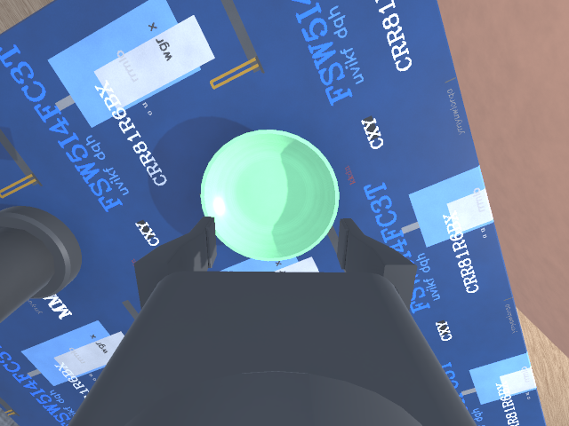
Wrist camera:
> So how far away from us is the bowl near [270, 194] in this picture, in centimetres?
28.5 centimeters
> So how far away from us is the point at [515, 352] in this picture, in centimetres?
34.6 centimeters
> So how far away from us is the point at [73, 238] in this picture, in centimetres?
30.7 centimeters
